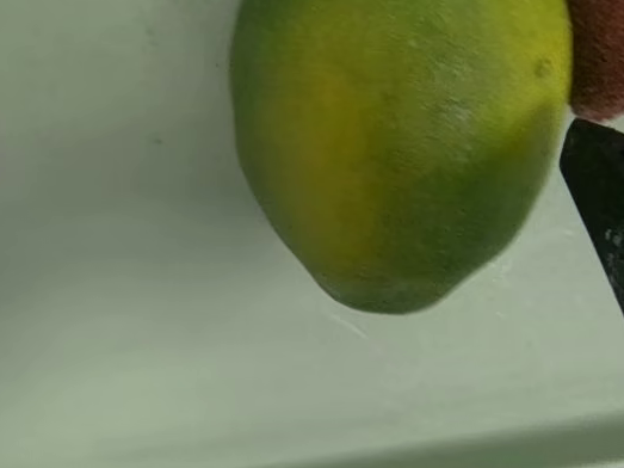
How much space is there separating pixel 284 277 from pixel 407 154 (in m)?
0.075

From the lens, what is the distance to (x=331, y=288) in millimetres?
153

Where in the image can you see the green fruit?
[401,87]

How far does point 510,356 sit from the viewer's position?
0.206m

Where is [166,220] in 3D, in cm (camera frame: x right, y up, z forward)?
(-3.7, 0.4, 19.1)

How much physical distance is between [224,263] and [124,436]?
0.176ft

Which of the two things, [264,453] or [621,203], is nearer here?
[621,203]

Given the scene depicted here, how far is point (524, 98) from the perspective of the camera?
0.132m

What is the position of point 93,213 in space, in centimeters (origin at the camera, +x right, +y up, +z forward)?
(-5.5, 0.5, 18.9)

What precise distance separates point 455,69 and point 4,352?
136mm

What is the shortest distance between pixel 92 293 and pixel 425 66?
10.9 centimetres

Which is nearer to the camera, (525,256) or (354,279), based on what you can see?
(354,279)

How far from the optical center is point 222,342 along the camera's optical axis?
7.82 inches

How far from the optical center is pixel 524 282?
202mm

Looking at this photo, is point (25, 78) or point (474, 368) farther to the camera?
point (474, 368)

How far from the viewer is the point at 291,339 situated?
20.0cm

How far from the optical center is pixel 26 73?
0.180m

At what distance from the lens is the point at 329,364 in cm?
20.2
